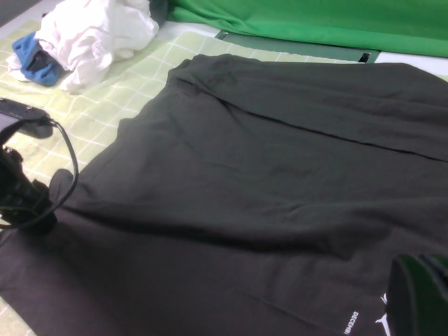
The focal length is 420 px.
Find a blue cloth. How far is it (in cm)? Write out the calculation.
Position in the image: (40, 66)
Opposite edges: (22, 72), (47, 53)
Apparent size = sqrt((47 - 22)^2 + (72 - 53)^2) = 31 px
Physical size ≈ 5.4 cm
Depth = focal length * physical size / apparent size = 420 * 5.4 / 31 = 73.2 cm
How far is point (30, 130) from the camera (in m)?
0.488
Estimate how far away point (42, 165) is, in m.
0.605
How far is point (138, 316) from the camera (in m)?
0.427
